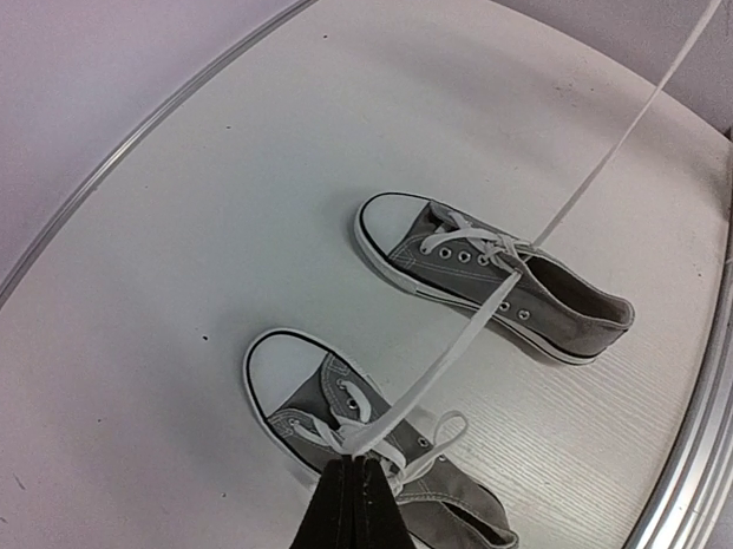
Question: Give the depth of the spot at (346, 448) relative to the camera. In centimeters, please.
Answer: 26.0 centimeters

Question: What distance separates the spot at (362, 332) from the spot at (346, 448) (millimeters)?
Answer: 113 millimeters

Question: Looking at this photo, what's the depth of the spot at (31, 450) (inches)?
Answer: 11.8 inches

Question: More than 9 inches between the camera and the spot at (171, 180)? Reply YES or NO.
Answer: YES

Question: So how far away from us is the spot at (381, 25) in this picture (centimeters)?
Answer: 51.6 centimeters

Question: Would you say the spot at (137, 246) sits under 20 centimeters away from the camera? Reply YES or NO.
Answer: NO

